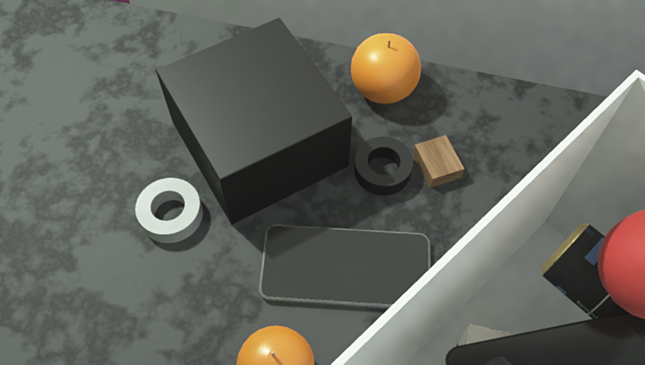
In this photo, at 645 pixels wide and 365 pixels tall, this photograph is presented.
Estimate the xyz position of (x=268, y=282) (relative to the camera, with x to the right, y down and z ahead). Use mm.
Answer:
(-49, 89, 604)

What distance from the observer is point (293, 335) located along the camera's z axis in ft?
1.77

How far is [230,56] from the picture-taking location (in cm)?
63.2

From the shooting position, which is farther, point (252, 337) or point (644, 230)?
point (252, 337)

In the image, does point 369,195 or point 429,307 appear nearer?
point 429,307

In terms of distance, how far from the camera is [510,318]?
1.946ft

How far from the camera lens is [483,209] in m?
0.65

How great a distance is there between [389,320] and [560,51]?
2.862ft

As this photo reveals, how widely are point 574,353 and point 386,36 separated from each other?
357mm

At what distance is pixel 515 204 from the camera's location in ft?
1.41

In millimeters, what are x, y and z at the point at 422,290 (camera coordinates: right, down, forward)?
(57, 61, 385)

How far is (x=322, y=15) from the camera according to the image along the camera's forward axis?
118.0cm

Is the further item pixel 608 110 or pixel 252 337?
pixel 252 337

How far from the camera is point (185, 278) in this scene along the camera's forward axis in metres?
0.61

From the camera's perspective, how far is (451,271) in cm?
41.9

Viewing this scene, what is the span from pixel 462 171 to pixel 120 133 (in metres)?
0.35

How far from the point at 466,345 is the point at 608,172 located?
189mm
